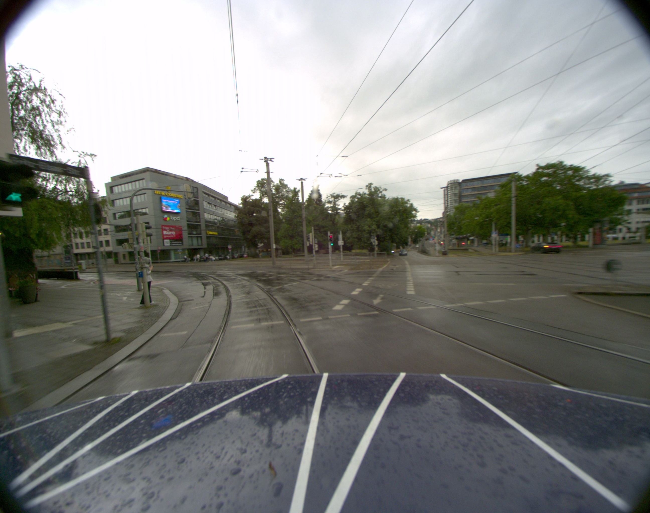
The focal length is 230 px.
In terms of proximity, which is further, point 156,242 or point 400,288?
point 156,242

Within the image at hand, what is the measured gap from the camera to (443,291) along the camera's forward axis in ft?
28.4

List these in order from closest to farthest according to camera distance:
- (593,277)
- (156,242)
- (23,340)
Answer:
(23,340) < (593,277) < (156,242)

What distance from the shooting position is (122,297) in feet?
35.8

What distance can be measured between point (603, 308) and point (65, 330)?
1350 centimetres

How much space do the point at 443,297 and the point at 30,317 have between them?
13.8 m

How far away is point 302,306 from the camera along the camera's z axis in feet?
24.1

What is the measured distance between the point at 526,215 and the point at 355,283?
53.2 meters

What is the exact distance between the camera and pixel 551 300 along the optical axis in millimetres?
6742

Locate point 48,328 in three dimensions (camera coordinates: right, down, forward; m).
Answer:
(-7.42, 1.85, 6.09)

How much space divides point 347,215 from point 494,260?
29234 mm

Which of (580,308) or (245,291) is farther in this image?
(245,291)

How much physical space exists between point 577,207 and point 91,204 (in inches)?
2220

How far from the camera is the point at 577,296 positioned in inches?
259

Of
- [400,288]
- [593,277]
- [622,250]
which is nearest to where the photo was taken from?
[400,288]

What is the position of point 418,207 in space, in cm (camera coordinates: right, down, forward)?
(2327, -1303, 5759)

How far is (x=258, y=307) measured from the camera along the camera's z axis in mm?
7607

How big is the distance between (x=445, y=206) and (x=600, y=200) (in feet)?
68.1

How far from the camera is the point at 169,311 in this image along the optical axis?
25.0 ft

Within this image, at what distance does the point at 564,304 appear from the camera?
613cm

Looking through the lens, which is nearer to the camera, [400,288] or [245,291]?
[400,288]

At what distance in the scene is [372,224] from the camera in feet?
148

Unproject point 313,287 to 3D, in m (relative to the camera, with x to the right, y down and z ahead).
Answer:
(-0.64, 1.38, 11.24)
